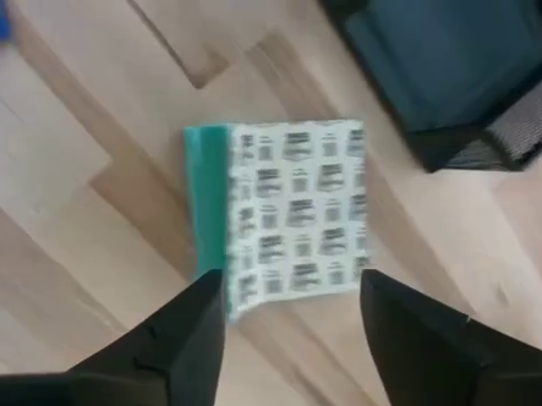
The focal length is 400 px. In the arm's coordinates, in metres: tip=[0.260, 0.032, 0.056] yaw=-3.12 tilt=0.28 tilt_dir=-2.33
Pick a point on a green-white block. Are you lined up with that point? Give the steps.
Green-white block: pixel (285, 202)
Going straight down, the gripper lands at: (256, 235)
Error right in the picture ≈ 0.014 m
Error up in the picture ≈ 0.014 m
Picture right, in the arm's axes = (cos(yaw), sin(yaw)) = (cos(-3.12), sin(-3.12)) = (-1.000, -0.022)
Picture up, in the arm's axes = (-sin(yaw), cos(yaw)) = (0.022, -1.000)
Move = error right × picture right + error up × picture up = 0.014 × (-1.000, -0.022) + 0.014 × (0.022, -1.000) = (-0.014, -0.014) m
New position = tip + move = (0.260, 0.032) + (-0.014, -0.014) = (0.246, 0.018) m
Length of the move = √((-0.014)² + (-0.014)²) = 0.01980 m
Lined up (within 0.02 m)? 0.01980 < 0.02, so yes
